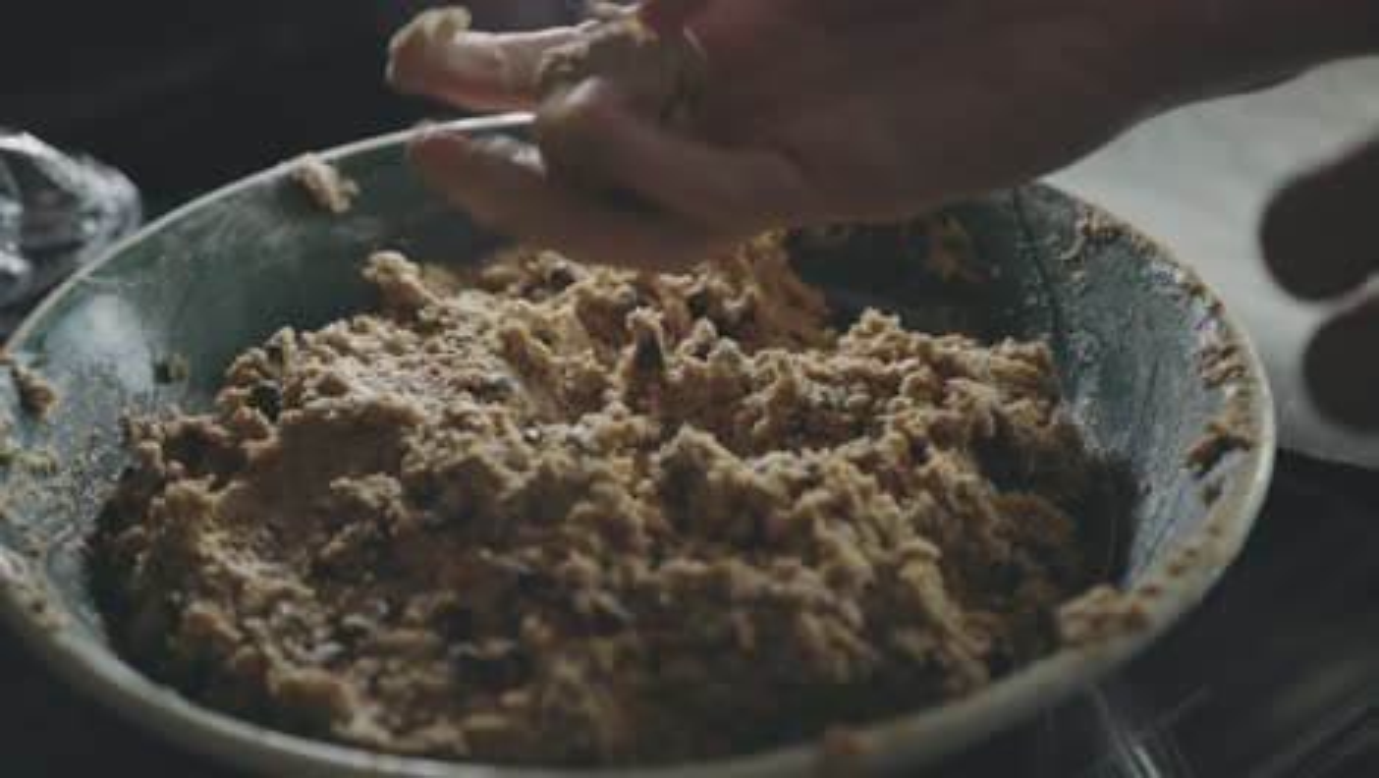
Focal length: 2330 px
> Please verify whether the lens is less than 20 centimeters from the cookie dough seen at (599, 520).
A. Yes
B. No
B
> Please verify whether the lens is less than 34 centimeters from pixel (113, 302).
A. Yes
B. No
B
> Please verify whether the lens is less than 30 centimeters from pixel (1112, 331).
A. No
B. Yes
A
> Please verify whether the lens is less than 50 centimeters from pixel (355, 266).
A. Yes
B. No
B
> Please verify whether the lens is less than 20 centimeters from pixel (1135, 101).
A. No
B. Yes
A
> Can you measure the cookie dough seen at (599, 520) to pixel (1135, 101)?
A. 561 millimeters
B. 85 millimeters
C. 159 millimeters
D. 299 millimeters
C
